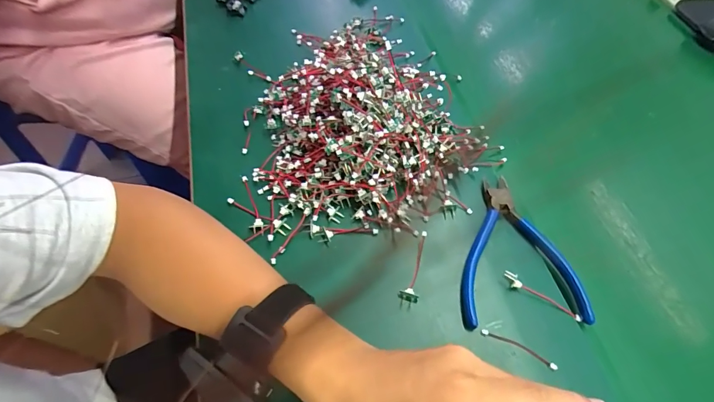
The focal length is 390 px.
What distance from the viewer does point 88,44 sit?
0.569 metres

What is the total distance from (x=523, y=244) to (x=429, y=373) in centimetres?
18.7

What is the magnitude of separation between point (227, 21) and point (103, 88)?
247 mm

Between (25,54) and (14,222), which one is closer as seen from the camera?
(14,222)

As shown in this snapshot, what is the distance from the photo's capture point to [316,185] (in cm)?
35.3

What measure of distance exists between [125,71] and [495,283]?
2.017 ft

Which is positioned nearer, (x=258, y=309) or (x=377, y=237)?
(x=258, y=309)

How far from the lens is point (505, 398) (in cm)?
19.5

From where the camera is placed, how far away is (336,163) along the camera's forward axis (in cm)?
35.5

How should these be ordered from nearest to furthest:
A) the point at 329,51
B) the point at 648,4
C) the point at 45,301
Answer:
the point at 45,301 < the point at 329,51 < the point at 648,4

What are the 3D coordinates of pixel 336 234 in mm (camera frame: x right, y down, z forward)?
(-18, 30, 350)

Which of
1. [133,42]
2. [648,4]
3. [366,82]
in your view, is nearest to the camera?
[366,82]

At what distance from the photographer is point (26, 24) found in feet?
1.767

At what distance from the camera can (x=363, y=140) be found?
0.339 m

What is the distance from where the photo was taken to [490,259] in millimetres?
341

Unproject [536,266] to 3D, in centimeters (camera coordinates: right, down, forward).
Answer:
(15.7, 5.7, 33.9)

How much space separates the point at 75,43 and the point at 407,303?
60.5 cm

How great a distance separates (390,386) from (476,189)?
222 millimetres

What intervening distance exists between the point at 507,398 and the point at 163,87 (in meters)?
0.647

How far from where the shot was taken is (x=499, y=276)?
1.093ft

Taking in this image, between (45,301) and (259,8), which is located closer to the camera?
(45,301)

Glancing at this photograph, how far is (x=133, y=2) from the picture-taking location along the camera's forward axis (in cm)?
58.3

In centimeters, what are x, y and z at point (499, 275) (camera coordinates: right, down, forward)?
(12.3, 6.5, 33.3)
